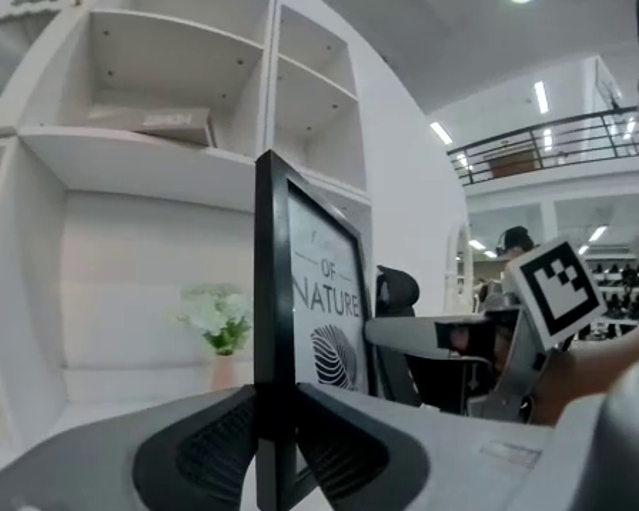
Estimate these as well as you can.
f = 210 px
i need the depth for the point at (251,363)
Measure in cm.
53.1 centimetres
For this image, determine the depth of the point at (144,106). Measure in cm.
40.7 centimetres
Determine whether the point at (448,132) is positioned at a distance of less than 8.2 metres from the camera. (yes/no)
yes
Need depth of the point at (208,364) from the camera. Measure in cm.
46.8 centimetres
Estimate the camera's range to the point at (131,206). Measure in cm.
39.7 centimetres
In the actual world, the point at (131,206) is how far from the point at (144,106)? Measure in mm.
289 millimetres
